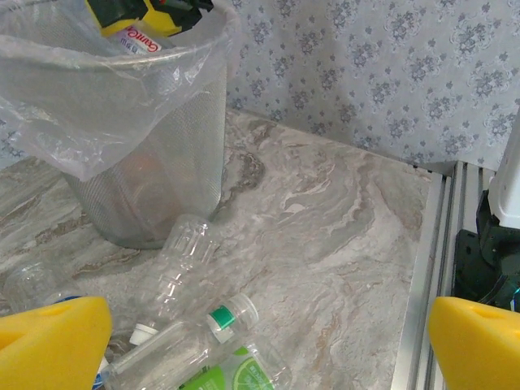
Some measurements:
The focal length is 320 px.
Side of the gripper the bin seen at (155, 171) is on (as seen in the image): left
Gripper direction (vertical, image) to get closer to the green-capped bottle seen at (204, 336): down.
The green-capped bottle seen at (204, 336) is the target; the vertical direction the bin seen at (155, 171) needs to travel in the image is down.
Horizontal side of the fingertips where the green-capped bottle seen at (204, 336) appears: left
